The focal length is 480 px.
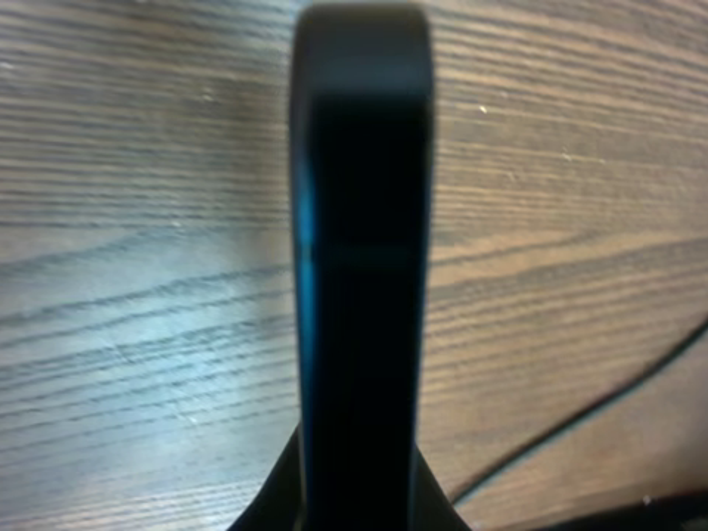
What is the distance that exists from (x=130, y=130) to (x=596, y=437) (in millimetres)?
285

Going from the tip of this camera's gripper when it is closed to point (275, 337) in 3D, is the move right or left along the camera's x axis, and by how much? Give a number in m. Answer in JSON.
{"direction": "left", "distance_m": 0.031}

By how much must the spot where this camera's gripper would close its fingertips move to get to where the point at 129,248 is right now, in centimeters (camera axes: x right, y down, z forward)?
(-7.3, -3.9, 6.0)

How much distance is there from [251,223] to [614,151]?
0.147m

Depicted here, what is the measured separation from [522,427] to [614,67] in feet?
0.583

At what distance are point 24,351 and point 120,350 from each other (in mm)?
29

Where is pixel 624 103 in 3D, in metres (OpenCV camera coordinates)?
(0.105, -0.063, 0.183)

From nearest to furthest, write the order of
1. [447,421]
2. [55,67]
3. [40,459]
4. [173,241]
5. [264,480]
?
[264,480] < [55,67] < [173,241] < [40,459] < [447,421]

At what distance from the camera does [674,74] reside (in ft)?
0.602

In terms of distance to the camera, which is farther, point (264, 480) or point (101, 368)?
point (101, 368)

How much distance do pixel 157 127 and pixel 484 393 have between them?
0.603ft

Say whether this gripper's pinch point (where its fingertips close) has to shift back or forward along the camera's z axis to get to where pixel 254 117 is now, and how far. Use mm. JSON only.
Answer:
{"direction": "forward", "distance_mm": 53}

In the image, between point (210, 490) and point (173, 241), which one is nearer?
point (173, 241)

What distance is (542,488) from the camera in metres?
0.283

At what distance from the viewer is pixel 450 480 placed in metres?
0.066

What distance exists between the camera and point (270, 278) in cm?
17.4

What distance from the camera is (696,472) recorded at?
1.082 feet

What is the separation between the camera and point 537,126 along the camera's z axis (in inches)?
6.96

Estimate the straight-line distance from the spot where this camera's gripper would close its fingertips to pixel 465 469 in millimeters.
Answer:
186

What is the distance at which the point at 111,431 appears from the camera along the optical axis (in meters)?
0.183

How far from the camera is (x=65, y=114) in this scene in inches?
5.27

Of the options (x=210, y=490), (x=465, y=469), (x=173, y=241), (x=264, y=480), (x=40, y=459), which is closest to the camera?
(x=264, y=480)

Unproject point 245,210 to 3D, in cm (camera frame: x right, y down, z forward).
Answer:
(-3.6, -1.8, 16.0)

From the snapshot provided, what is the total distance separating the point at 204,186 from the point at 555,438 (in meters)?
0.231

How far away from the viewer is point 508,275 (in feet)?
0.670

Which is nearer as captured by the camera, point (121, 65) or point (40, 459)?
point (121, 65)

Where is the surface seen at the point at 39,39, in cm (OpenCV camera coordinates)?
(-8.2, -5.9, 12.5)
